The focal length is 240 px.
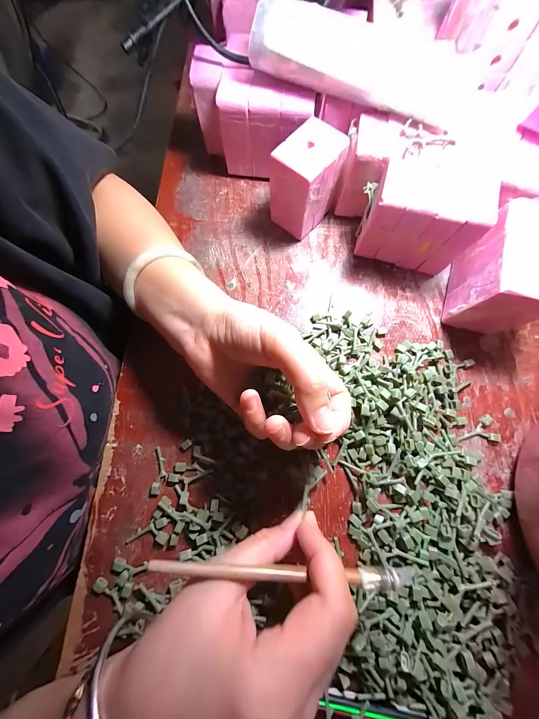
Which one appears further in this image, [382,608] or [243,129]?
[243,129]

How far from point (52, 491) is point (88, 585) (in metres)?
0.101

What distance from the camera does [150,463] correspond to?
213 mm

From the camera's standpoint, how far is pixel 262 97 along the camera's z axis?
0.216 m

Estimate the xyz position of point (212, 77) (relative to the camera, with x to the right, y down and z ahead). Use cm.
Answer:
(-5.2, -26.3, 22.0)

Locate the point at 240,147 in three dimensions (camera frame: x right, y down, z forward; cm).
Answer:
(-3.0, -22.2, 24.7)

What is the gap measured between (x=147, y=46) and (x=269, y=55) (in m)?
0.224

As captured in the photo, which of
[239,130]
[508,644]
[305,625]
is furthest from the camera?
[239,130]

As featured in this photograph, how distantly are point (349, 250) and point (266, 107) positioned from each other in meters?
0.149

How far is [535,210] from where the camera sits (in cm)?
18.1

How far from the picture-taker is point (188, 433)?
0.213 metres

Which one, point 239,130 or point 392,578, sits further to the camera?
point 239,130

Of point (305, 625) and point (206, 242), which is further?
point (206, 242)

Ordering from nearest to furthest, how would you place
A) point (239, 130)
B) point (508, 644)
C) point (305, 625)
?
1. point (305, 625)
2. point (508, 644)
3. point (239, 130)

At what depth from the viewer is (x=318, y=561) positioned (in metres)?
0.127

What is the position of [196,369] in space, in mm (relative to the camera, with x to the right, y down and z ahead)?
(-52, 7, 168)

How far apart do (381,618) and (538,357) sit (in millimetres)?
266

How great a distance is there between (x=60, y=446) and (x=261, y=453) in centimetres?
14.2

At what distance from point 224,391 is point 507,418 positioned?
0.254m

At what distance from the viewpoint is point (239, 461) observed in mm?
207

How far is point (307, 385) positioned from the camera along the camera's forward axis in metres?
0.128

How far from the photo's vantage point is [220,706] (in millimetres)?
95

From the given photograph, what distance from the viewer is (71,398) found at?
0.515 ft
